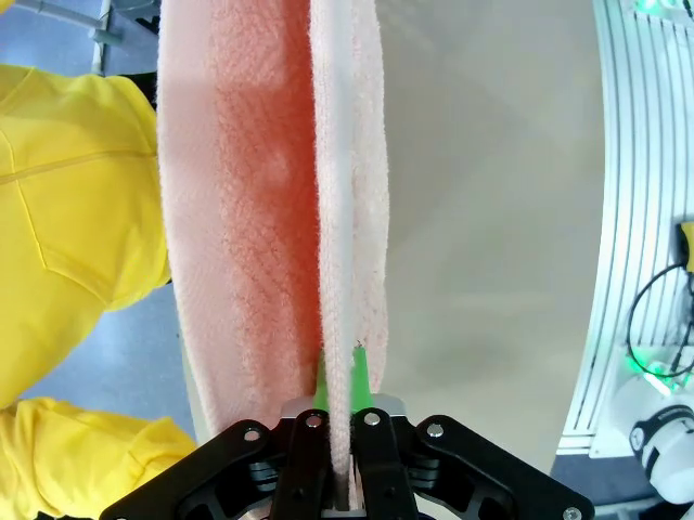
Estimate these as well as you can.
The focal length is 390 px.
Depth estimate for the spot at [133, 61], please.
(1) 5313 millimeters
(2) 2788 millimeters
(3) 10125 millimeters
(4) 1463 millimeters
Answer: (4)
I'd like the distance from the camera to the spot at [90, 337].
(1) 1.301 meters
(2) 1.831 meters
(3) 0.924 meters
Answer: (2)
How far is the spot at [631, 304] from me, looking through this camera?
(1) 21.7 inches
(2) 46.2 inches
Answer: (1)
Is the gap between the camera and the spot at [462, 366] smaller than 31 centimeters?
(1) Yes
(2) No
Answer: (2)
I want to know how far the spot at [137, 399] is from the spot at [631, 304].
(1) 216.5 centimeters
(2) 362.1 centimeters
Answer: (1)
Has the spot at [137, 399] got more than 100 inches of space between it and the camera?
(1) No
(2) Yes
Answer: (1)
